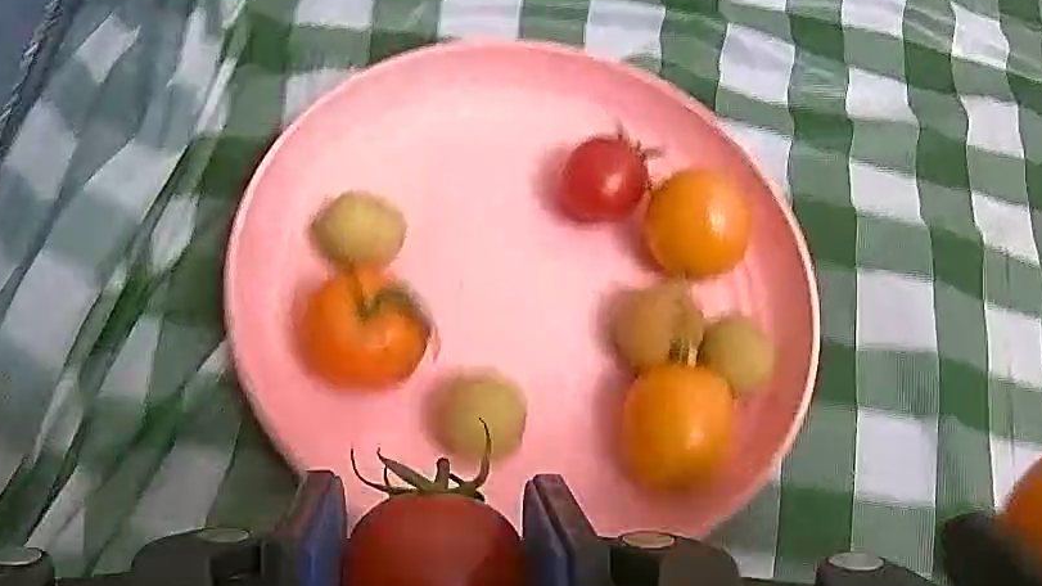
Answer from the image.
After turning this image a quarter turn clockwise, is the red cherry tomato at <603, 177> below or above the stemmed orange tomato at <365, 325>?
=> Below.
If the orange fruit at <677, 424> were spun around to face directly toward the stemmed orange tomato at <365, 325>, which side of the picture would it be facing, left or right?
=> Left.
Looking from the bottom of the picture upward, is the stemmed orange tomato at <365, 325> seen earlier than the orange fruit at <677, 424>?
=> No.
